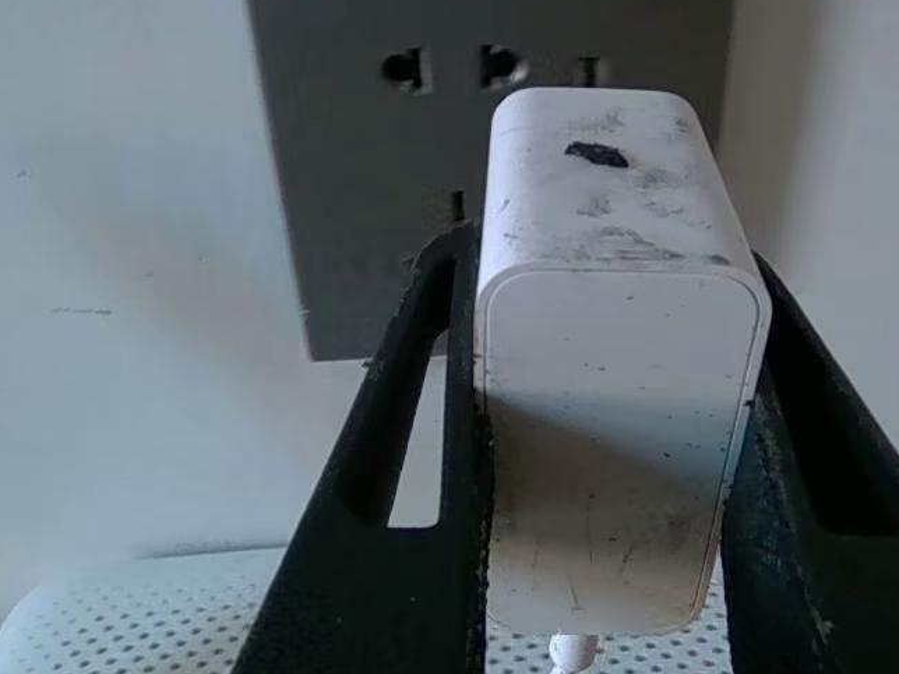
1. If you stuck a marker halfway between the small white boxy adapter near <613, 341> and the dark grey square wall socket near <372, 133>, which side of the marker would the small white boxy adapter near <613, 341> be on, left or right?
right
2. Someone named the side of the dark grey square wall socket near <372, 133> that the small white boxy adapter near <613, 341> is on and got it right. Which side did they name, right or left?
right
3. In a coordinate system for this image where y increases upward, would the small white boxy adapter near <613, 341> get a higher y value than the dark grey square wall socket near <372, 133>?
no
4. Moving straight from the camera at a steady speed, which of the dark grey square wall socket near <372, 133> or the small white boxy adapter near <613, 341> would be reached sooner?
the small white boxy adapter
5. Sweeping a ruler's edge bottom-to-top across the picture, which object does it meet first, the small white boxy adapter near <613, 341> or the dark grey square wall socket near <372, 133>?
the small white boxy adapter
